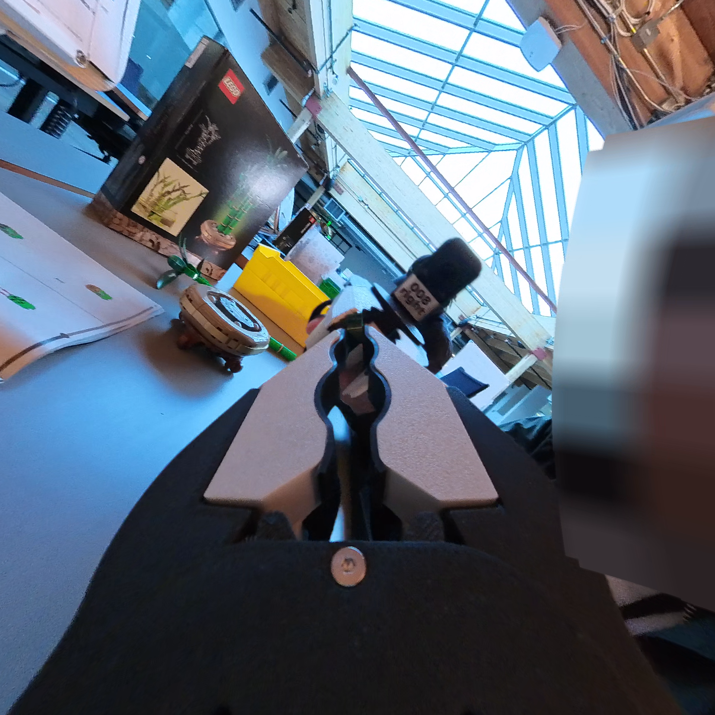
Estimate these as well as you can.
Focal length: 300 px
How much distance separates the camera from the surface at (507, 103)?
Approx. 486.0 cm.
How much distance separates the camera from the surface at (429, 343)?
Approx. 34.4 cm.
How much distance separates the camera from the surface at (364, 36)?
Approx. 497.0 cm.
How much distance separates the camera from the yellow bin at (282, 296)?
Approx. 61.1 cm.
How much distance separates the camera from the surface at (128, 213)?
Approx. 39.6 cm.
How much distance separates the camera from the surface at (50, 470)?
Approx. 14.3 cm.
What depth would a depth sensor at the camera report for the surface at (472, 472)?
Approx. 6.9 cm.
